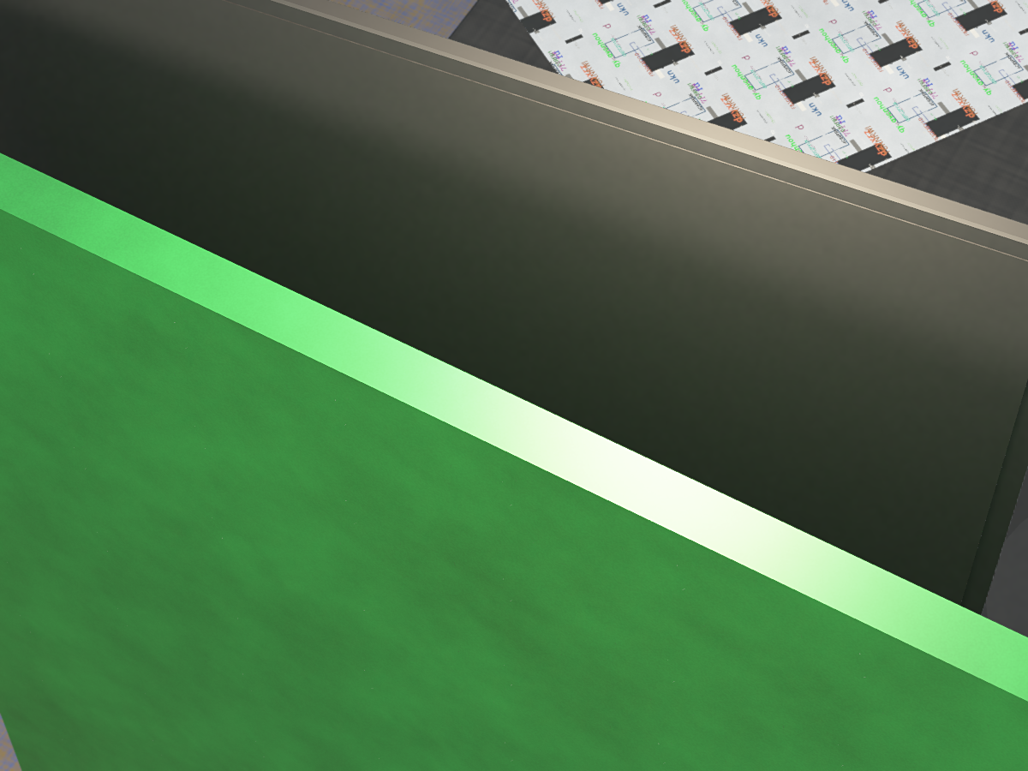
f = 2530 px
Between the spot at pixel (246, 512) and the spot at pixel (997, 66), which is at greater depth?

The spot at pixel (997, 66).

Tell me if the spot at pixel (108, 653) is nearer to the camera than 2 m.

Yep.

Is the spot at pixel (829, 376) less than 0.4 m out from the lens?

Nope.

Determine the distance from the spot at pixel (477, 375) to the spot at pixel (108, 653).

Around 0.232 m.

